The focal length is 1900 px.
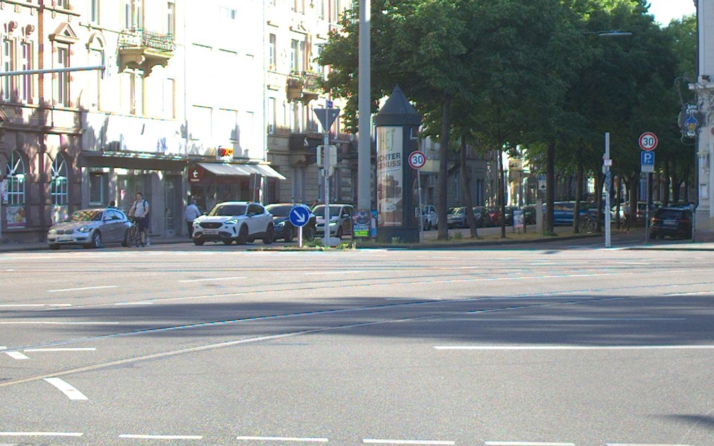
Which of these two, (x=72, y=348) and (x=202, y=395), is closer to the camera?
(x=202, y=395)

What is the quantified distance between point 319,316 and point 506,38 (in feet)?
160

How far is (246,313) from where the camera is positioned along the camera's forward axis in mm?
21175

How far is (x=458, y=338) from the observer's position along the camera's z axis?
709 inches

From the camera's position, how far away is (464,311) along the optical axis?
21.6 m

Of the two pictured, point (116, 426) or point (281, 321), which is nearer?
point (116, 426)

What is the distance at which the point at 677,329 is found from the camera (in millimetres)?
19210

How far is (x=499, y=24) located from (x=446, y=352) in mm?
52422

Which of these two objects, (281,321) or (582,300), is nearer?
(281,321)

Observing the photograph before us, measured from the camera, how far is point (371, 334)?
60.1ft

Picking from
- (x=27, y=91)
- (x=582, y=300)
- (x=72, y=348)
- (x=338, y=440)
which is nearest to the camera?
(x=338, y=440)

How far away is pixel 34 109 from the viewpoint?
71651 millimetres

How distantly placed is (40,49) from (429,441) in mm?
63064

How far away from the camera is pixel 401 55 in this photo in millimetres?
71163

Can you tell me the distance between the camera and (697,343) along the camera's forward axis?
17.9 metres

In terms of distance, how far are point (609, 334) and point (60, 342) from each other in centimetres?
531

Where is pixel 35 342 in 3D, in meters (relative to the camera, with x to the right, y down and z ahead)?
(-2.93, 1.08, 17.27)

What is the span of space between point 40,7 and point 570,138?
2277 centimetres

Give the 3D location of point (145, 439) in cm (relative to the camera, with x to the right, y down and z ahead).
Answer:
(-121, 123, 1094)

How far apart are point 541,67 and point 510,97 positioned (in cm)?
384

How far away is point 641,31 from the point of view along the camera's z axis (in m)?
78.9

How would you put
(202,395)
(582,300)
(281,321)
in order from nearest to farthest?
(202,395) < (281,321) < (582,300)

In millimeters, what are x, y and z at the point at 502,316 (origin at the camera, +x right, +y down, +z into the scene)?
(1586, 1014, 20651)
